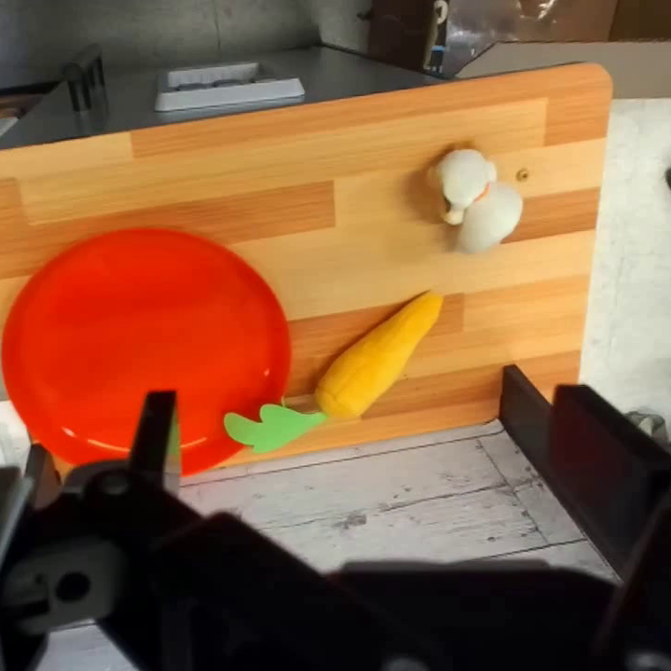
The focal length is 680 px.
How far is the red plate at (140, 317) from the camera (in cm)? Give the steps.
True size ≈ 19.0 cm
Opposite edges: (1, 339), (291, 358)
Size in the image = √((291 − 1)² + (358 − 339)²) = 291 px
Depth = focal length × true size ÷ size in the image = 680 × 19.0 ÷ 291 = 44.4 cm
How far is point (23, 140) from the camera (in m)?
0.418
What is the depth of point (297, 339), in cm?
47.0
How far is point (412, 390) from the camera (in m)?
0.497
